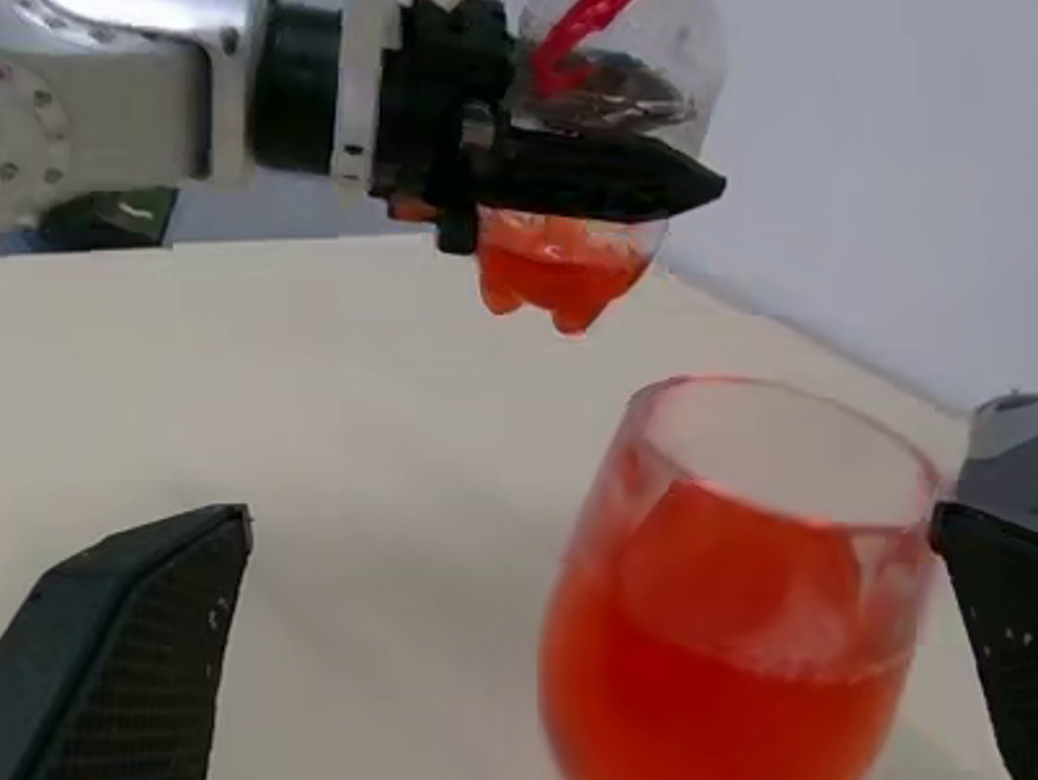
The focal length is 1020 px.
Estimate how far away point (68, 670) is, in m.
0.07
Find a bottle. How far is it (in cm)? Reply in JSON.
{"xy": [639, 11], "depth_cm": 27.3}
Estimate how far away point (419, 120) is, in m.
0.29
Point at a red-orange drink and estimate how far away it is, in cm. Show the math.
Pixel: (569, 269)
Endpoints: (478, 262), (632, 284)
Size in pixels = √((632 − 478)² + (284 − 262)²) = 156 px
True size ≈ 4.9 cm
Depth = focal length × true size ÷ size in pixels = 1020 × 4.9 ÷ 156 = 32.0 cm
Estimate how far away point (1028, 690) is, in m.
0.09
